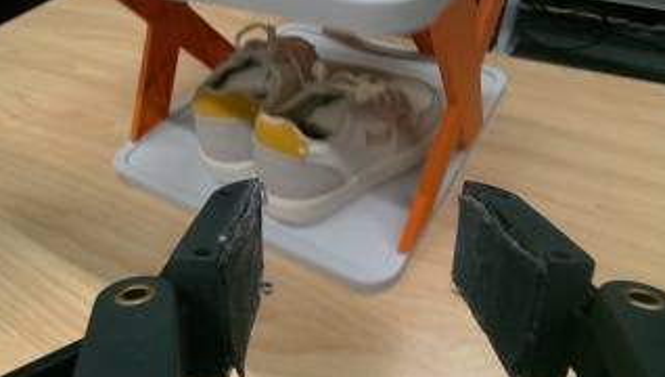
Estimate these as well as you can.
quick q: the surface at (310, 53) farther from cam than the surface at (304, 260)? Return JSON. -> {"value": true}
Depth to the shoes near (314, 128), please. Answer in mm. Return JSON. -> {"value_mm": 275}
